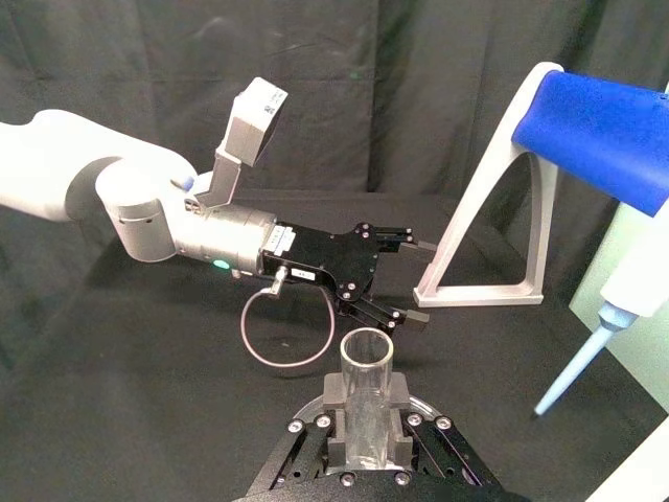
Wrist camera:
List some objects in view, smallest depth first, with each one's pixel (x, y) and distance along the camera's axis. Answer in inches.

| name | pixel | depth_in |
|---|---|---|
| blue and white pipette | [639, 286] | 9.0 |
| white plastic stand | [501, 151] | 16.1 |

